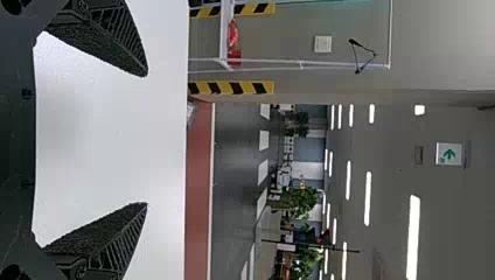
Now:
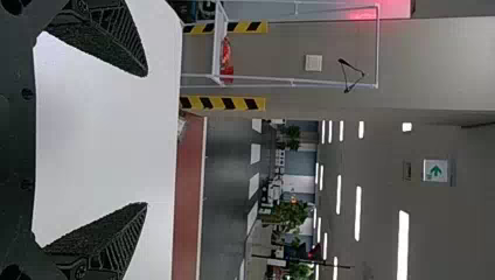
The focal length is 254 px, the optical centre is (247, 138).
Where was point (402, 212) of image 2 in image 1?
[413, 197]
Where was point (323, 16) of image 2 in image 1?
out of view
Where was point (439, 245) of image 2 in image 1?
[451, 229]
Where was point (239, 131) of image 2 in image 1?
[248, 117]
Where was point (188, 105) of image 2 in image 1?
[196, 91]
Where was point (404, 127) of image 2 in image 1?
[417, 110]
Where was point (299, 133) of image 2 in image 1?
[308, 119]
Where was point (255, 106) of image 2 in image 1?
[263, 90]
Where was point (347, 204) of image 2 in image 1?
[356, 190]
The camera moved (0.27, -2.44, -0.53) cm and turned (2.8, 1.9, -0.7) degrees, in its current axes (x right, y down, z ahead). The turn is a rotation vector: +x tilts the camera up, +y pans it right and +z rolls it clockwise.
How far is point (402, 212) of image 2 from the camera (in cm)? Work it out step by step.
Same point in image 1: (413, 197)
Lens distortion: small
With the camera's turn undone = (413, 197) rotated by (-2.8, -1.9, 0.7) degrees = (402, 211)
Disparity in y = 211 − 212 = -1 px, too small to triangulate
Depth ≈ 358.7 cm
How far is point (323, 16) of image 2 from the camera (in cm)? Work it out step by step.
Same point in image 1: out of view, so can't triangulate
Depth ≈ 194.1 cm
